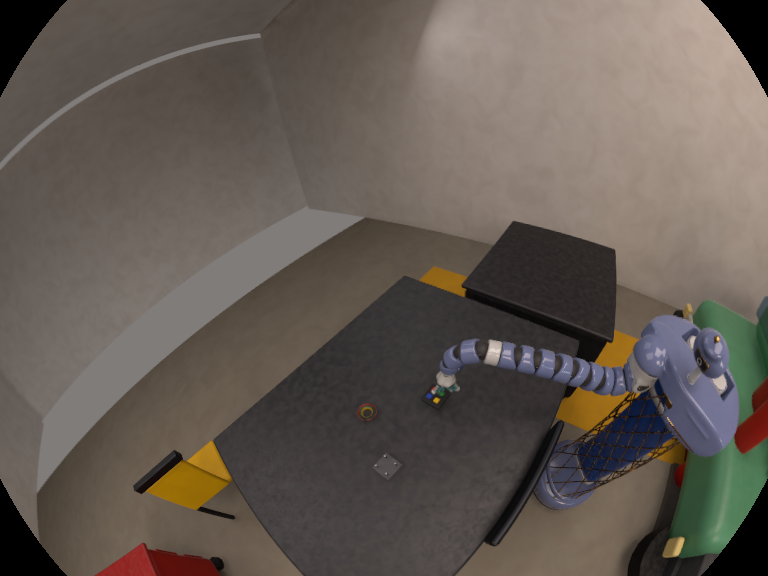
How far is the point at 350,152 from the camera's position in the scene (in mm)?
4863

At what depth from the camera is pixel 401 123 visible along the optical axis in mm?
3698

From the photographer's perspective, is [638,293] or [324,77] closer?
[638,293]

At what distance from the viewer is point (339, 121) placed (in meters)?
4.496

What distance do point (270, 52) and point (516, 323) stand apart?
7799 millimetres

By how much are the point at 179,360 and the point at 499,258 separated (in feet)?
15.108

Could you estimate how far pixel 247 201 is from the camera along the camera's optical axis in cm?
612.5

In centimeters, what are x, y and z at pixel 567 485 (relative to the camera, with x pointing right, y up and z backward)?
(129.8, -139.7, -111.0)

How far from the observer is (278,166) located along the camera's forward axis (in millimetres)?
6426

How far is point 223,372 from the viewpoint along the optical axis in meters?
2.825

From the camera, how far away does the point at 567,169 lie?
245.1 cm

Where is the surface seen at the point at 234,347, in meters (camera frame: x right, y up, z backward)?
(-2.116, -0.842, -3.171)

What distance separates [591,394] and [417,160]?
4.118m

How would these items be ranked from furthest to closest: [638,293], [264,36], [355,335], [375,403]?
1. [264,36]
2. [638,293]
3. [355,335]
4. [375,403]

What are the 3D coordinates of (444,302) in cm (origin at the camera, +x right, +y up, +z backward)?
(41.6, -10.0, -174.3)

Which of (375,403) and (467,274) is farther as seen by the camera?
(467,274)

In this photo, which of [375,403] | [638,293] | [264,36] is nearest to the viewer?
[375,403]

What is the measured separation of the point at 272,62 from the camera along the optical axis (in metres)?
4.404

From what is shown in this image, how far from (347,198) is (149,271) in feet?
17.784

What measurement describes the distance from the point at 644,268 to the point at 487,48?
140.26 inches

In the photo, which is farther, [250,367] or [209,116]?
[209,116]

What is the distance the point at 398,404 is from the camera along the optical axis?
1220 mm

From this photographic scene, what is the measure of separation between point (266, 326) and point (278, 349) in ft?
1.876
